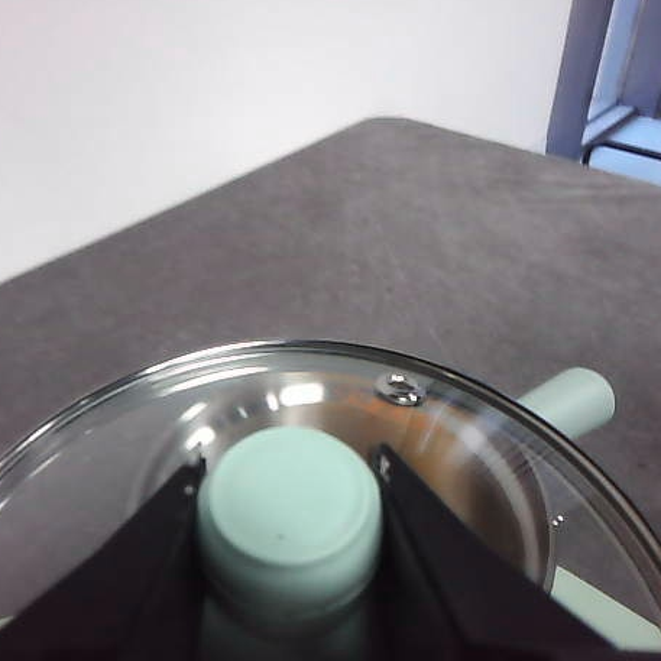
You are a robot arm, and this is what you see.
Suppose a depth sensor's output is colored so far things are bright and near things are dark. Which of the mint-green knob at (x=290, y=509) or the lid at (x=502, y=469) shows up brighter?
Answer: the lid
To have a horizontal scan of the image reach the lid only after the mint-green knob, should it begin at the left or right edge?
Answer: left
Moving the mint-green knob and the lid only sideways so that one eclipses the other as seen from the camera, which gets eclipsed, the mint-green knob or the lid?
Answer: the lid
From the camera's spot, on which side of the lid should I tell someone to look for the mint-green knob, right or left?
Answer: left
